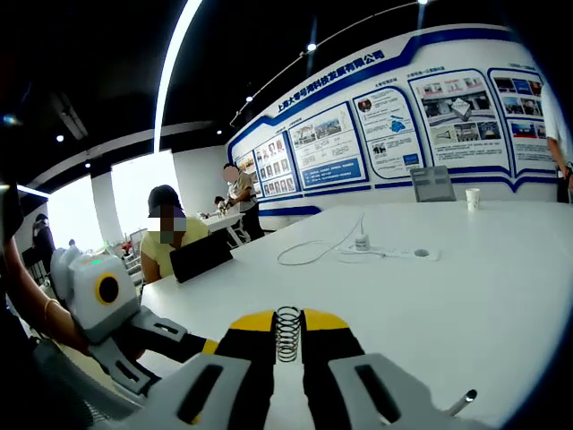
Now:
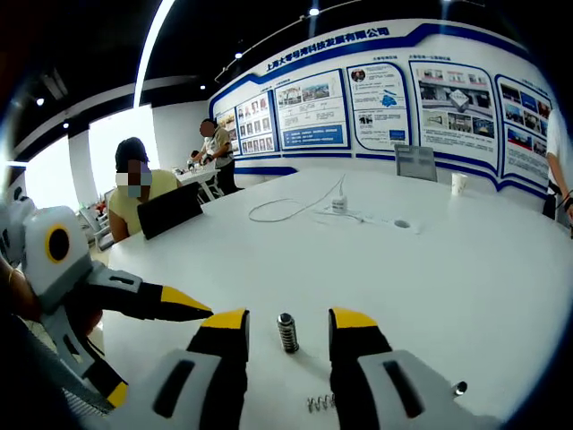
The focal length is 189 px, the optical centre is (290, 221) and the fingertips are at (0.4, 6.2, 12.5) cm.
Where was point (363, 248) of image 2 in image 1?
[386, 282]
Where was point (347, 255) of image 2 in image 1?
[372, 291]
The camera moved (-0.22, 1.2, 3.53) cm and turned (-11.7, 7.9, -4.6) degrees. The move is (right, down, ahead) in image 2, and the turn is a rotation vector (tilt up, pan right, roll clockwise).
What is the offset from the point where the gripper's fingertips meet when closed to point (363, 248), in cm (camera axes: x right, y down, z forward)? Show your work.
In image 1: (386, 282)
Lens distortion: too large to triangulate
Depth ≈ 32.2 cm
Right of the camera ≈ 13.4 cm
Down from the camera ≈ 4.9 cm
Offset = (right, down, depth) − fingertips = (13.4, 4.9, 32.2) − (0.4, 6.2, 12.5) = (13.0, -1.3, 19.7) cm
Between the fingers? no
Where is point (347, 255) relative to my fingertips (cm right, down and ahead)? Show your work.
In image 1: (372, 291)
Lens distortion: too large to triangulate
Depth ≈ 31.0 cm
Right of the camera ≈ 9.9 cm
Down from the camera ≈ 5.9 cm
Offset = (right, down, depth) − fingertips = (9.9, 5.9, 31.0) − (0.4, 6.2, 12.5) = (9.5, -0.3, 18.5) cm
Between the fingers? no
